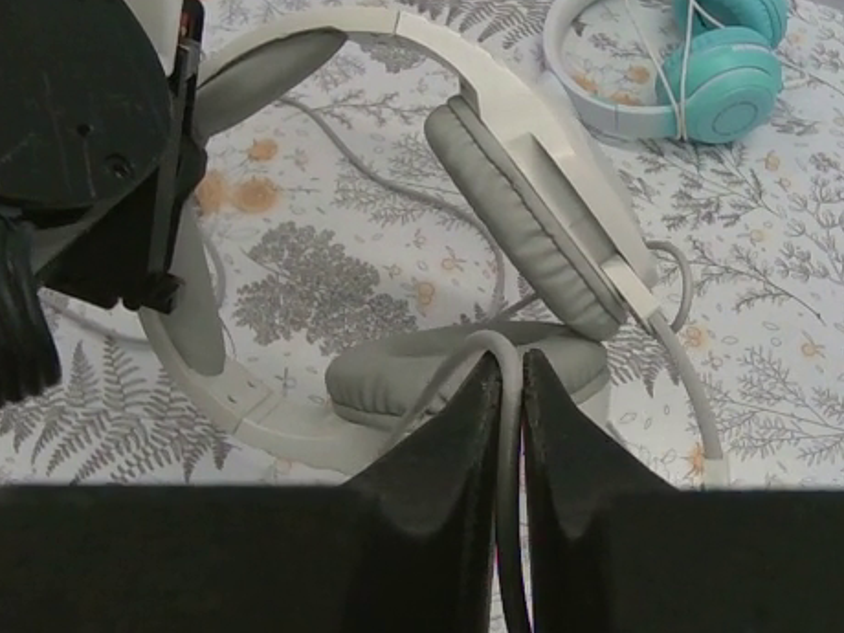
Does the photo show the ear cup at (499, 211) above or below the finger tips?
In the photo, the ear cup at (499, 211) is above the finger tips.
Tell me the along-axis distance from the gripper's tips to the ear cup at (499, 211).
It's 109 millimetres.
